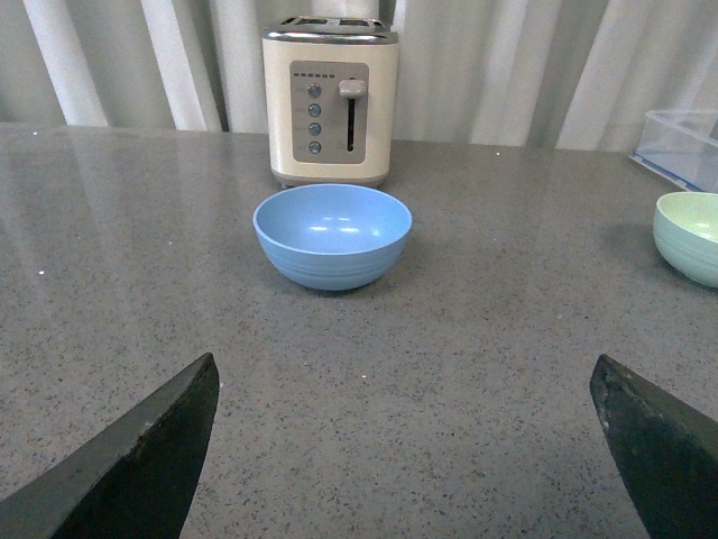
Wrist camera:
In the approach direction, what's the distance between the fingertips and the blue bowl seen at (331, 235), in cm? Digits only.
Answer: 32.7
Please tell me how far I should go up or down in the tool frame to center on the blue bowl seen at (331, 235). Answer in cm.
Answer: down by 11.7
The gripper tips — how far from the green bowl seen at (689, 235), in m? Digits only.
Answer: 0.405
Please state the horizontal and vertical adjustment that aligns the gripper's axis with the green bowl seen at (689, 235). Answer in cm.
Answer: right by 28.1, then down by 9.4
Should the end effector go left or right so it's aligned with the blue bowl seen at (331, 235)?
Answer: left
